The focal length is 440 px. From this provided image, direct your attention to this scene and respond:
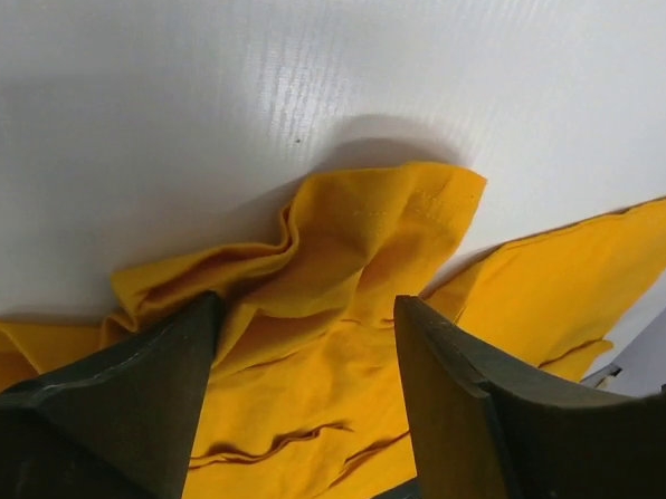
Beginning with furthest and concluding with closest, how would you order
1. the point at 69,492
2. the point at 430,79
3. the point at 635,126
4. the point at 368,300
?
the point at 635,126 → the point at 368,300 → the point at 430,79 → the point at 69,492

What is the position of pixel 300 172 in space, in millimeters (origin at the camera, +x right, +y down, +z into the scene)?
(-10, -24, 134)

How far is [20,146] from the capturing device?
91mm

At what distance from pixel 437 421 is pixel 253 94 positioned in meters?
0.090

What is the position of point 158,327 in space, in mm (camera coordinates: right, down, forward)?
(-44, 20, 108)

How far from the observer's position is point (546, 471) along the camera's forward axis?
0.186 feet

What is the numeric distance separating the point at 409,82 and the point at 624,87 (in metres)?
0.127

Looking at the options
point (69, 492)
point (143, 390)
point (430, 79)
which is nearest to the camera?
point (69, 492)

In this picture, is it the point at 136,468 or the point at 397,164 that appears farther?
the point at 397,164

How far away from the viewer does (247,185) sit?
127 millimetres

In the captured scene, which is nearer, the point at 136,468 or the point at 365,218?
the point at 136,468

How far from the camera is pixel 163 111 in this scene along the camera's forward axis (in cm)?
10.1

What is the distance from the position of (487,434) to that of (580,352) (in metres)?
0.498

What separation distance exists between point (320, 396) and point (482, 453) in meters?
0.149

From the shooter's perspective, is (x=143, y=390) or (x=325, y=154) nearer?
(x=143, y=390)

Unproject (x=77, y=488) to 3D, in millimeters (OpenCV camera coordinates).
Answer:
(-39, 36, 65)

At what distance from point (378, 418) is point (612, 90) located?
21.0cm

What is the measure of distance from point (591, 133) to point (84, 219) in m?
0.215

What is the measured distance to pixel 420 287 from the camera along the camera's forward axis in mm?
178

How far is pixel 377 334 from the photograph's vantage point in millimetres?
191

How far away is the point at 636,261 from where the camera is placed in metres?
0.385

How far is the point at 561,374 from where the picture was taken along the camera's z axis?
0.506m

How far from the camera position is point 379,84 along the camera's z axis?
0.128 metres
